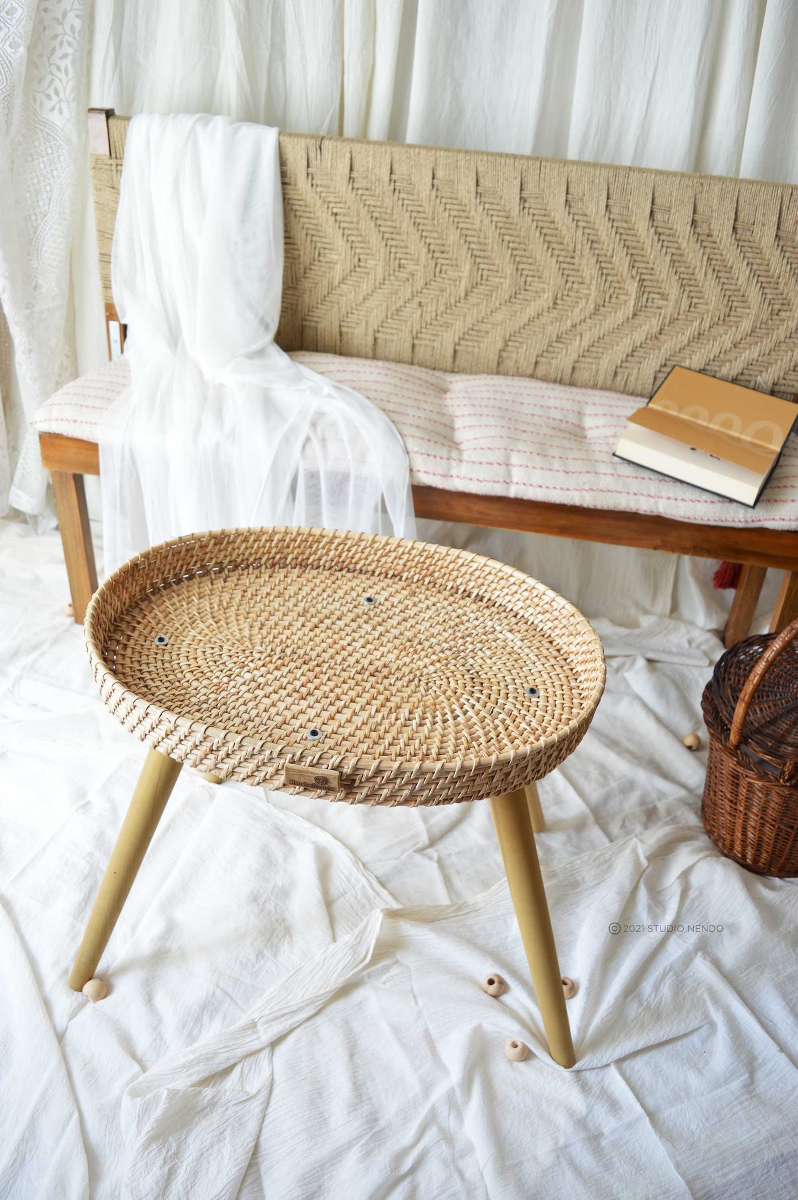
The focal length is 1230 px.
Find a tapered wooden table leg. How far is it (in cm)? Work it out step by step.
Position in the image: (534, 918)
Edge pixels: (508, 793), (565, 1064)
Apparent span = sqrt((565 - 508)^2 + (1064 - 793)^2) = 277 px
Real span: about 31.6 cm
Distance from the camera = focal length * real span / apparent span = 1230 * 31.6 / 277 = 140.3 cm
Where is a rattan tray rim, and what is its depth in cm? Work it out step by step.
Position in the image: (322, 756)
Edge pixels: (88, 644), (599, 698)
Apparent span = sqrt((599 - 88)^2 + (698 - 644)^2) = 514 px
Real span: about 53.2 cm
Distance from the camera = focal length * real span / apparent span = 1230 * 53.2 / 514 = 127.3 cm
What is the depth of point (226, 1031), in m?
1.456
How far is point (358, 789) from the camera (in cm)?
125.6
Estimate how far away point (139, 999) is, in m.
1.496
